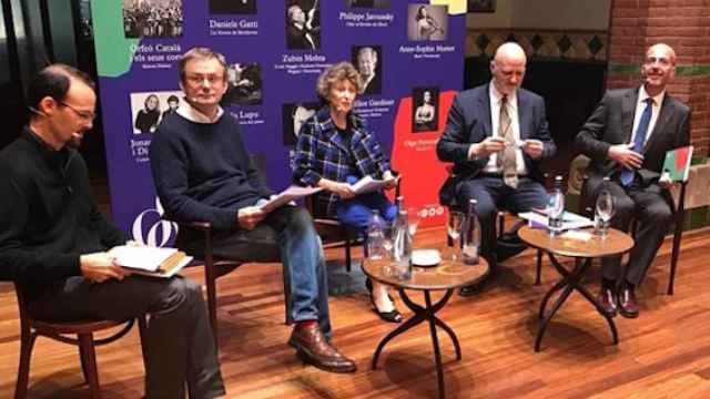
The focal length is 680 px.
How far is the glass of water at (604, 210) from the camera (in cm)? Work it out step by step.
Opposite edges: (605, 190), (602, 236)
Real size ~ 20.7 cm
Size in pixels = sqrt((605 - 602)**2 + (236 - 190)**2) = 46 px
Distance = focal length * real size / size in pixels = 680 * 20.7 / 46 = 306.0 cm
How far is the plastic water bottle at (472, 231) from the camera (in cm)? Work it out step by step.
Opposite edges: (471, 199), (471, 264)
Real size ~ 26.1 cm
Size in pixels = 264 - 199 = 65 px
Distance = focal length * real size / size in pixels = 680 * 26.1 / 65 = 273.0 cm
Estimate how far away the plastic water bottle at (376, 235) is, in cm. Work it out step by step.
Opposite edges: (375, 211), (372, 259)
Real size ~ 19.2 cm
Size in pixels = sqrt((375 - 372)**2 + (259 - 211)**2) = 48 px
Distance = focal length * real size / size in pixels = 680 * 19.2 / 48 = 272.0 cm
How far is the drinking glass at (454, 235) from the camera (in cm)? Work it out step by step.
Opposite edges: (455, 211), (453, 260)
Real size ~ 21.4 cm
Size in pixels = sqrt((455 - 453)**2 + (260 - 211)**2) = 49 px
Distance = focal length * real size / size in pixels = 680 * 21.4 / 49 = 297.0 cm
